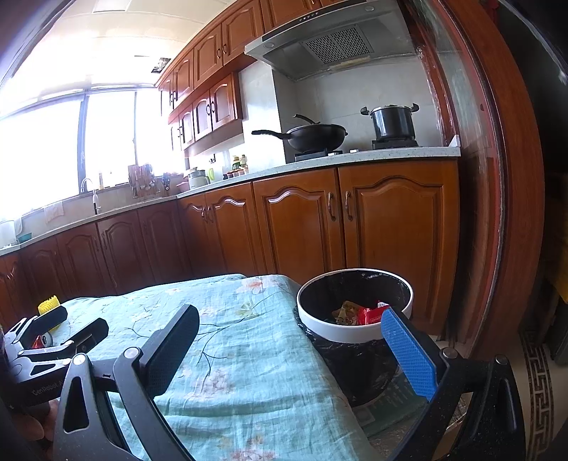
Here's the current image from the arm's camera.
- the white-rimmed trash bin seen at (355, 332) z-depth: 26.8 cm
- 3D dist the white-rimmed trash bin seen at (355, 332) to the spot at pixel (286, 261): 82.8 cm
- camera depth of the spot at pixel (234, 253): 132.7 cm
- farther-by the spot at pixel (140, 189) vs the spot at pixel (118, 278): 37.3 cm
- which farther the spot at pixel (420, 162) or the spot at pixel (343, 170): the spot at pixel (343, 170)
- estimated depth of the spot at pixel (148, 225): 143.6 cm
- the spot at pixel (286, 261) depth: 108.9 cm
